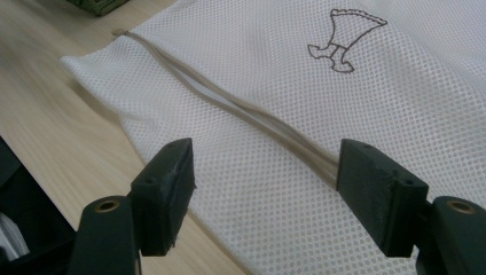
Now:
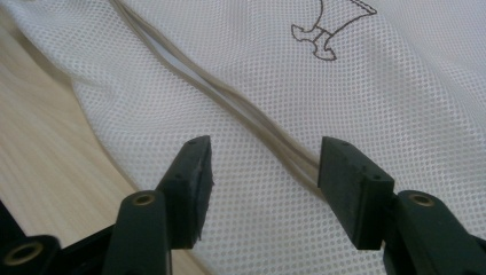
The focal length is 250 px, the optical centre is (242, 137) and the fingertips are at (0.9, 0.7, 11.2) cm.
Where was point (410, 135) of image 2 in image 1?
[440, 133]
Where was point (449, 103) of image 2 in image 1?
[475, 98]
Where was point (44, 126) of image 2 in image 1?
[99, 159]
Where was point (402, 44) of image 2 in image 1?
[417, 48]
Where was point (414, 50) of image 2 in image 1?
[430, 52]
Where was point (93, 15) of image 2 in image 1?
[133, 60]
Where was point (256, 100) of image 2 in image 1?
[284, 116]
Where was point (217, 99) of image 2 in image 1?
[248, 119]
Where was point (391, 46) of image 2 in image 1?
[406, 51]
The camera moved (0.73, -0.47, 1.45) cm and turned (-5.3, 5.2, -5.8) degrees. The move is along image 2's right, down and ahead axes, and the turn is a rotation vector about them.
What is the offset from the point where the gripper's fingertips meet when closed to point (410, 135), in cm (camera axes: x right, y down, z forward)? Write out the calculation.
Same point in image 1: (440, 133)
Lens distortion: small
Without the rotation = (440, 133) rotated by (5.3, -5.2, 5.8) degrees = (406, 129)
Disparity in y = 129 − 135 = -6 px, too small to triangulate
Estimated depth ≈ 17.4 cm
Right of the camera = (x − centre x) × depth / focal length = (410 − 242) × 17.4 / 250 = 11.7 cm
Down from the camera = (y − centre y) × depth / focal length = (135 − 137) × 17.4 / 250 = -0.1 cm
From the fingertips = (right, down, depth) − fingertips = (11.7, -0.1, 17.4) − (0.9, 0.7, 11.2) = (10.8, -0.8, 6.2) cm
Between the fingers? no
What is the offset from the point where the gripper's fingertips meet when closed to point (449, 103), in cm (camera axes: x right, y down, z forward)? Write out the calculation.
Same point in image 1: (475, 98)
Lens distortion: small
Without the rotation = (475, 98) rotated by (5.3, -5.2, 5.8) degrees = (442, 99)
Disparity in x = 442 − 449 = -7 px, too small to triangulate
Estimated depth ≈ 17.2 cm
Right of the camera ≈ 14.4 cm
Down from the camera ≈ -2.3 cm
From the fingertips = (right, down, depth) − fingertips = (14.4, -2.3, 17.2) − (0.9, 0.7, 11.2) = (13.5, -3.0, 6.0) cm
Between the fingers? no
